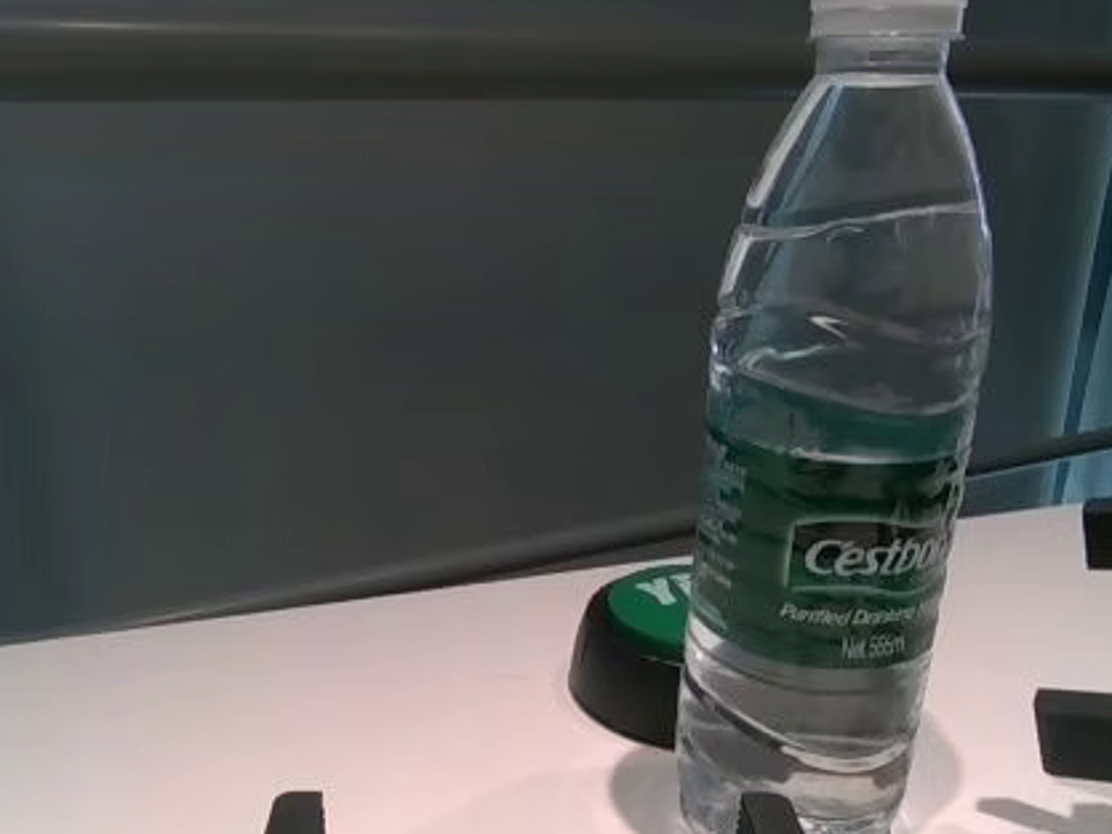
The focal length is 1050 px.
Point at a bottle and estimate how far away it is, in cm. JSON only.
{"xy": [838, 435], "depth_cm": 23.3}
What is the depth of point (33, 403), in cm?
78.2
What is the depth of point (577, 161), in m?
0.86
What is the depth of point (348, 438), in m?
0.87
